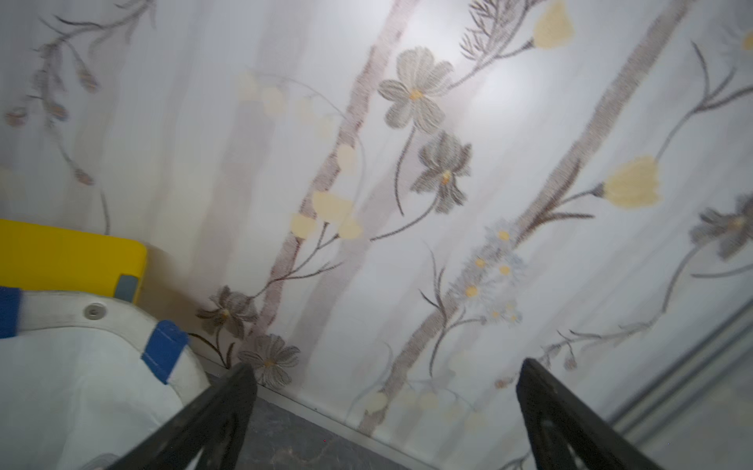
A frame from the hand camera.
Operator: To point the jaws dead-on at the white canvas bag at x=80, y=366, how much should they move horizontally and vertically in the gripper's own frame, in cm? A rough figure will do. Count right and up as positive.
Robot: [-25, -11]
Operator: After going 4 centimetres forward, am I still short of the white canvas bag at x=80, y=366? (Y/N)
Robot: Y.
